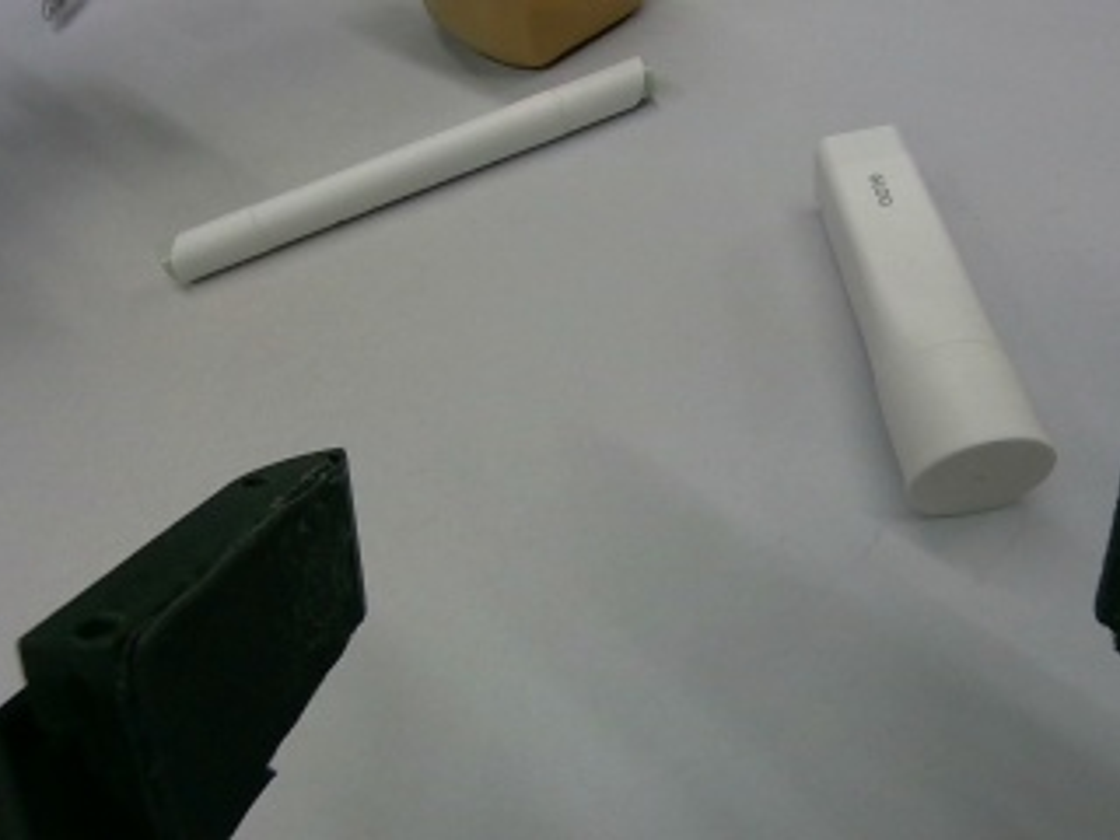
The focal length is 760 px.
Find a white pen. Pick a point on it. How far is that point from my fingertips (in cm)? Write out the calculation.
Where the fingertips would meet: pixel (716, 478), depth ≈ 11.2 cm
White pen: pixel (558, 113), depth ≈ 21.6 cm
Ahead = object depth - fingertip depth = 21.6 - 11.2 = 10.4 cm
Right of the fingertips ≈ -3.7 cm
Down from the fingertips ≈ -9.6 cm
Straight-line distance = √(ahead² + right² + down²) = √(10.4² + (-3.7)² + (-9.6)²) = 14.6 cm
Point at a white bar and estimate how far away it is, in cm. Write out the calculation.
Location: (974, 449)
Opposite edges: (867, 344), (974, 292)
Apparent size = √((974 - 867)² + (344 - 292)²) = 119 px
Physical size ≈ 2.1 cm
Depth = focal length × physical size / apparent size = 760 × 2.1 / 119 = 13.4 cm
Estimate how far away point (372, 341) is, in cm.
18.9
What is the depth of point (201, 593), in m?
0.063
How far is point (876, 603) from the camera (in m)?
0.134
